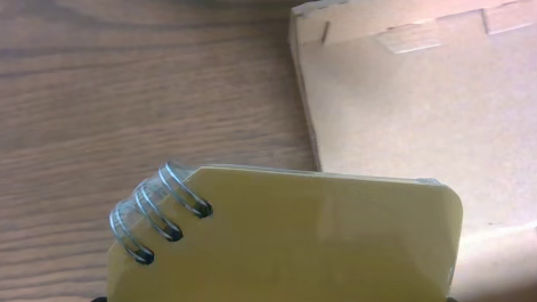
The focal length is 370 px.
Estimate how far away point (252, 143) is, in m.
0.30
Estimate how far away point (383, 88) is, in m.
0.22
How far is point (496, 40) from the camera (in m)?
0.21
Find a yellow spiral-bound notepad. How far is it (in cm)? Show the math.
Pixel: (284, 300)
Opposite edges: (110, 277), (449, 281)
Span in pixels = sqrt((449 - 110)^2 + (281 - 277)^2) = 339 px
Physical span: about 7.7 cm
Depth = focal length * physical span / span in pixels = 370 * 7.7 / 339 = 8.4 cm
